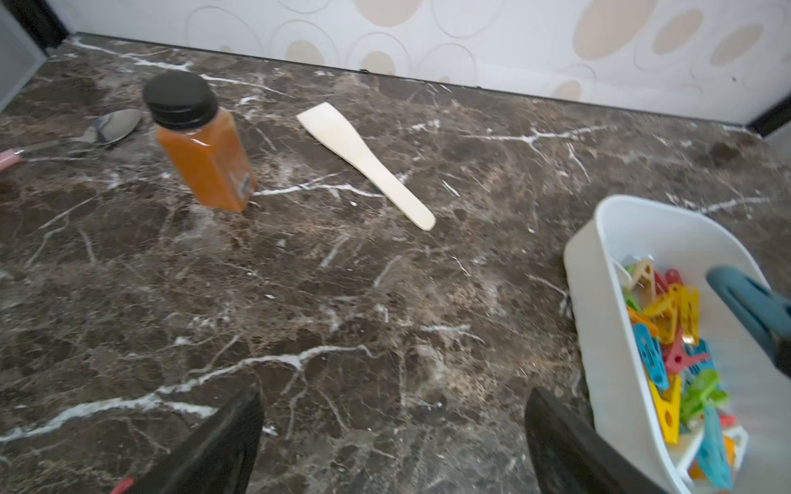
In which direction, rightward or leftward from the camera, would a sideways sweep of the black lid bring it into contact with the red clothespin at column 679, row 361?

Rightward.

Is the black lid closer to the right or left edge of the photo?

Left.

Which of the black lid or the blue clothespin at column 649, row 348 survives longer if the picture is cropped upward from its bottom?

The black lid.

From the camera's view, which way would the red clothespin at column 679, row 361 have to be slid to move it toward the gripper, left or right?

Left.

